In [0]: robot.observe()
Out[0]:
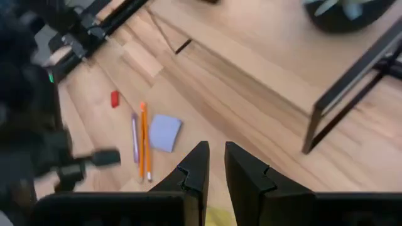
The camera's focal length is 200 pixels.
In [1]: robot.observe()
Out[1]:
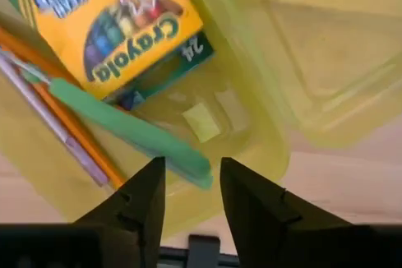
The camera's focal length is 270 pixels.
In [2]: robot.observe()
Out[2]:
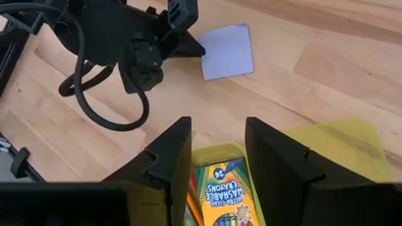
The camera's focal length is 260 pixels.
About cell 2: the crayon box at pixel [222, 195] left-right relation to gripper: right
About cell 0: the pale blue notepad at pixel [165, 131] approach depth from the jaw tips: 0.317 metres
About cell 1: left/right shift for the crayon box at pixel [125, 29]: left 0.033 metres
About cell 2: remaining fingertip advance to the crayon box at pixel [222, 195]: 0.166 metres
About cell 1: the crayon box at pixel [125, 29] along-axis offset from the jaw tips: 0.041 metres
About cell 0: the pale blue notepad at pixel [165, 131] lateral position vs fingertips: left 0.088 metres
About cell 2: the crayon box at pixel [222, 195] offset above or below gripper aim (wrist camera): down 0.196 metres
